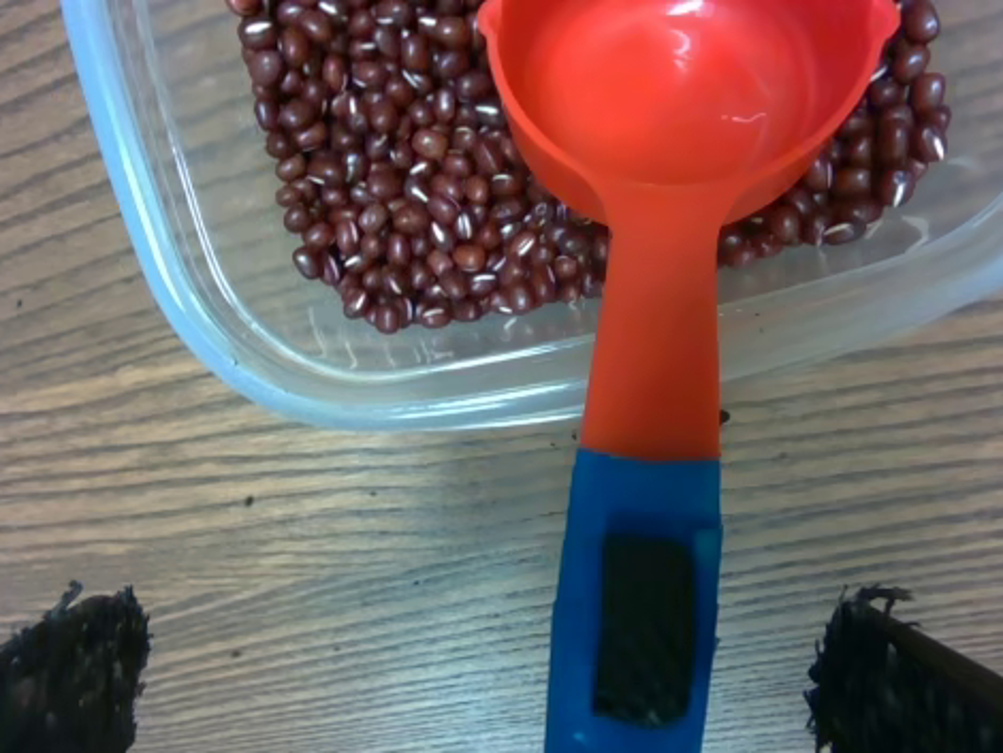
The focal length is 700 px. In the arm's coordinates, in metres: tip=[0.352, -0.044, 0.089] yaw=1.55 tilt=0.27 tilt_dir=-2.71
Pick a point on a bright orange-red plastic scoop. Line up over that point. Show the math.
Bright orange-red plastic scoop: at (677, 97)
Spot straight below the gripper: (533, 443)
Offset right in the picture ≈ 0.029 m
Offset up in the picture ≈ 0.081 m
Picture right, in the arm's axes = (cos(yaw), sin(yaw)) = (cos(1.55), sin(1.55)) = (0.021, 1.000)
Picture up, in the arm's axes = (-sin(yaw), cos(yaw)) = (-1.000, 0.021)
Move = offset right · picture right + offset up · picture up = 0.029 · (0.021, 1.000) + 0.081 · (-1.000, 0.021) = (-0.080, 0.031) m
Goal = tip + move = (0.352, -0.044) + (-0.080, 0.031) = (0.272, -0.013) m
Distance to move = √((-0.080)² + 0.031²) = 0.086 m
Lined up before moving (within 0.02 m)? 0.086 ≥ 0.02, so no
